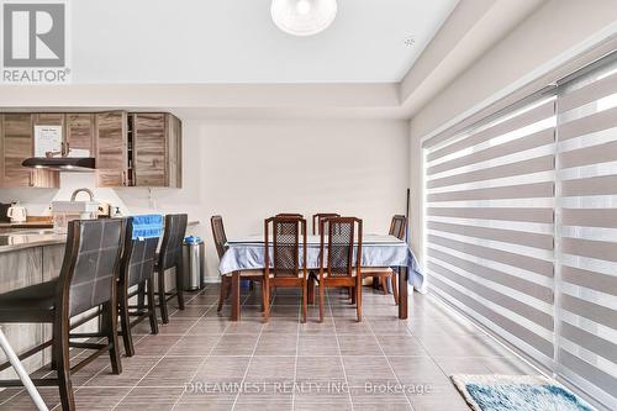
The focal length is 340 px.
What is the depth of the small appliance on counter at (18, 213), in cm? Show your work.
Opposite edges: (17, 203), (17, 223)
Real size ≈ 27.8 cm
Apparent size = 223 - 203 = 20 px
Distance = focal length * real size / apparent size = 340 * 27.8 / 20 = 472.6 cm
